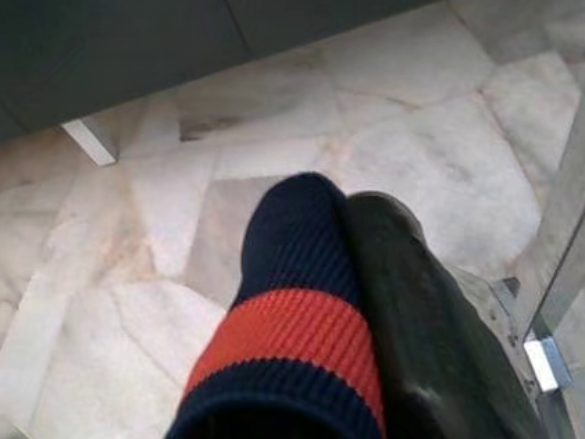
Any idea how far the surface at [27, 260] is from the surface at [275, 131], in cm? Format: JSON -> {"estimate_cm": 51.2}
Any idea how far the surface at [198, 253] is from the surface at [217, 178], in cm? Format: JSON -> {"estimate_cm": 14.5}
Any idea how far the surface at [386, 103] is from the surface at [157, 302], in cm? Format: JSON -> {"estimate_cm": 49.8}
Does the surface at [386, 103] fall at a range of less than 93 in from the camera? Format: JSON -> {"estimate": true}
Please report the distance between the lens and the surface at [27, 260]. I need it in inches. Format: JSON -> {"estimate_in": 40.2}
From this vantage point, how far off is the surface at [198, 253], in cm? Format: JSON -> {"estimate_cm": 91.4}
